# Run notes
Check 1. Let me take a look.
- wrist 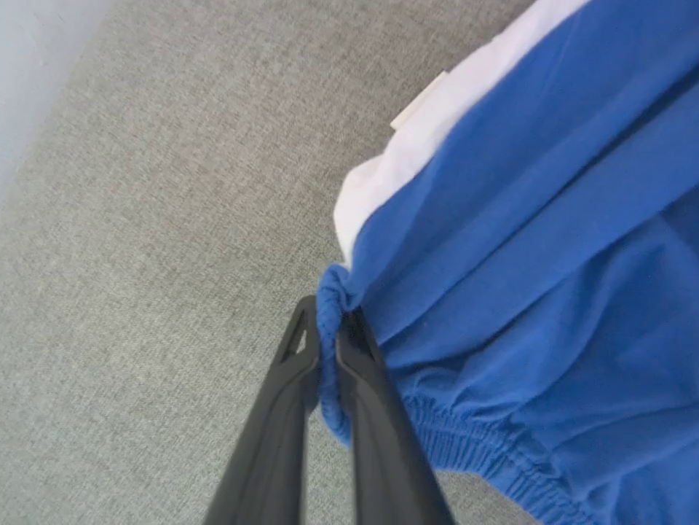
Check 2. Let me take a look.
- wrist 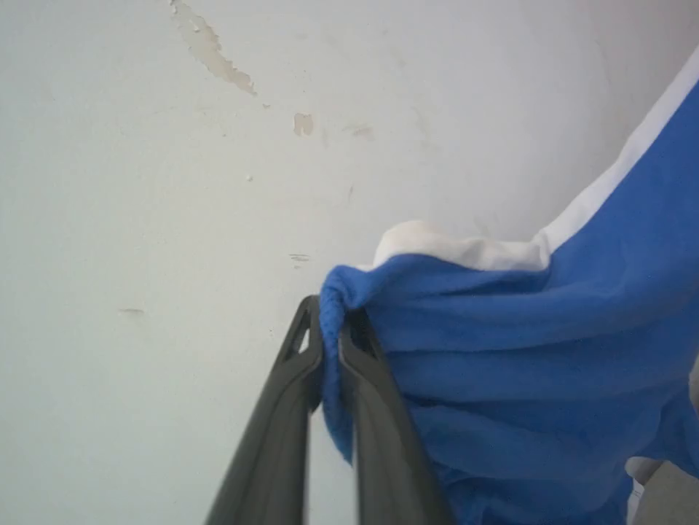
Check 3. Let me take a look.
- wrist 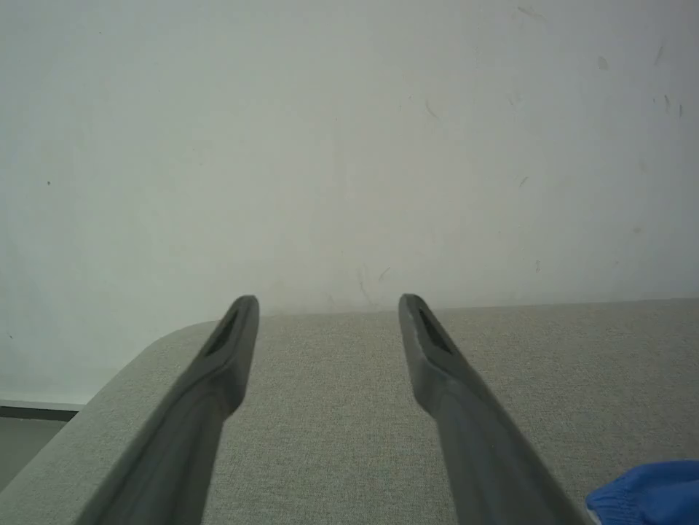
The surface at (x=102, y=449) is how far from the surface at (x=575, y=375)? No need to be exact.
41 cm
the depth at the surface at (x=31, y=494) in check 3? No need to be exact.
26 cm
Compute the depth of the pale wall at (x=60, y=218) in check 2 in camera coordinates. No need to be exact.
22 cm
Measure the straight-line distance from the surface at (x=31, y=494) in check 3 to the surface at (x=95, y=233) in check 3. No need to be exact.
47 cm
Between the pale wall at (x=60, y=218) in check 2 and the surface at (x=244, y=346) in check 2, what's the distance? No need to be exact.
15 cm
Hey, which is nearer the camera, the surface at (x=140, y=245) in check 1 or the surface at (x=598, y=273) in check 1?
the surface at (x=598, y=273) in check 1
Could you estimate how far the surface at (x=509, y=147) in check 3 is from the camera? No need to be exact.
47 cm
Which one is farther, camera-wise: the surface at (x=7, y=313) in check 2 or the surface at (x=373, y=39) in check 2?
the surface at (x=373, y=39) in check 2
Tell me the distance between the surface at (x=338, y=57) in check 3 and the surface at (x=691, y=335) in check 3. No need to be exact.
48 cm
